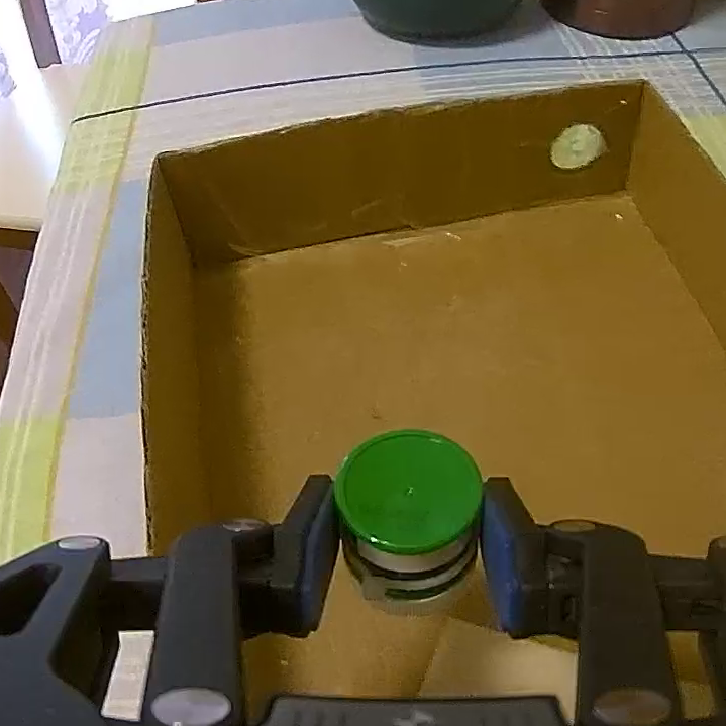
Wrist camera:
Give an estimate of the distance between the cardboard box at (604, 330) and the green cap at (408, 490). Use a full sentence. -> From the cardboard box at (604, 330) to the green cap at (408, 490) it is 6.8in.
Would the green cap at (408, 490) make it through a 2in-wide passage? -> yes
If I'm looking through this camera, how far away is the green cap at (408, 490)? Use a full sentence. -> The camera is separated from the green cap at (408, 490) by 5.6in.
